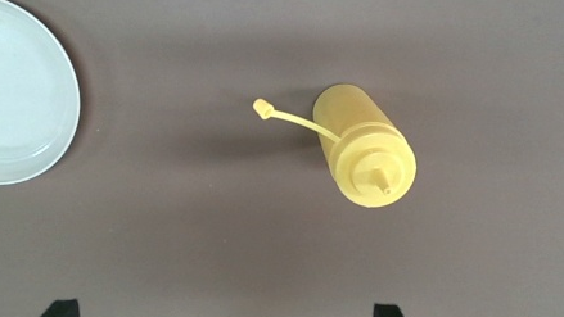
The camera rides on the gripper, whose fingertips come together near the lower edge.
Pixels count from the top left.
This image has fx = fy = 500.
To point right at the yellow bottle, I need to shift 9.1 centimetres right and 1.7 centimetres up.
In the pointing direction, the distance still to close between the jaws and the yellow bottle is 20.4 centimetres.
